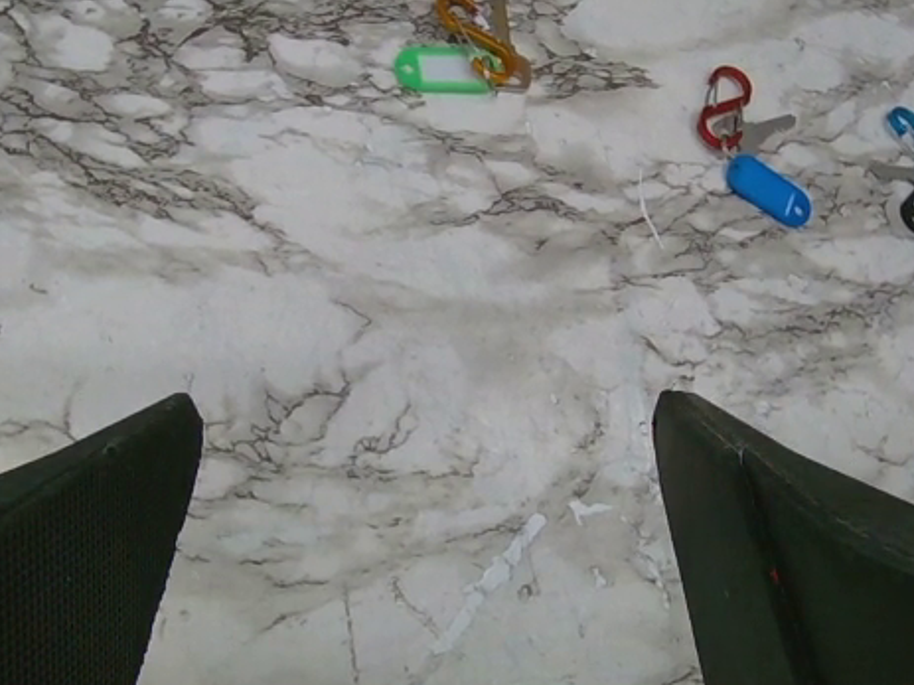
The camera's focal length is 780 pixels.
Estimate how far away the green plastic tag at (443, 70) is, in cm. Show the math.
Actual size ≈ 3.5 cm
Opposite edges: (395, 70), (472, 70)
Size in pixels = 472 - 395 = 77 px
Depth = focal length × actual size / size in pixels = 780 × 3.5 / 77 = 35.5 cm
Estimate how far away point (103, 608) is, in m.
0.107
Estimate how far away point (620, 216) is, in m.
0.348
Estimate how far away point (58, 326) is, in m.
0.265
